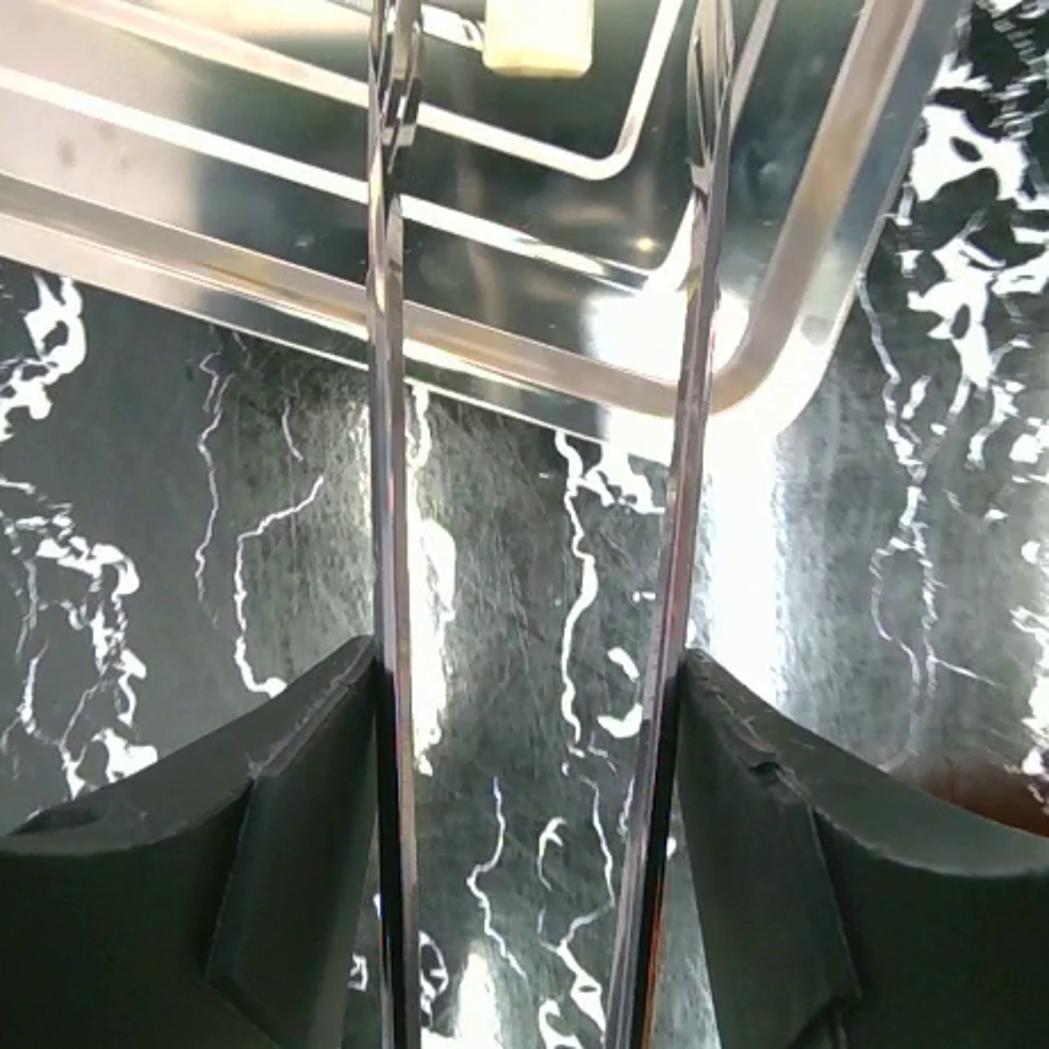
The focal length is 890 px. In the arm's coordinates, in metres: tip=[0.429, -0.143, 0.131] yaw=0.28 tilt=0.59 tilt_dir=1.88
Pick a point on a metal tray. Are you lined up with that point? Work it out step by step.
Metal tray: at (153, 149)
Where the gripper would land: (545, 514)
Gap right in the image ≈ -0.104 m
Gap up in the image ≈ 0.098 m
Image right, in the arm's axes = (cos(yaw), sin(yaw)) = (cos(0.28), sin(0.28)) = (0.961, 0.276)
Image up, in the arm's axes = (-sin(yaw), cos(yaw)) = (-0.276, 0.961)
Move = gap right × image right + gap up × image up = -0.104 × (0.961, 0.276) + 0.098 × (-0.276, 0.961) = (-0.127, 0.065) m
Target = tip + move = (0.429, -0.143) + (-0.127, 0.065) = (0.302, -0.078) m
Distance to move = √((-0.127)² + 0.065²) = 0.143 m
Lined up (within 0.02 m)? 0.143 ≥ 0.02, so no
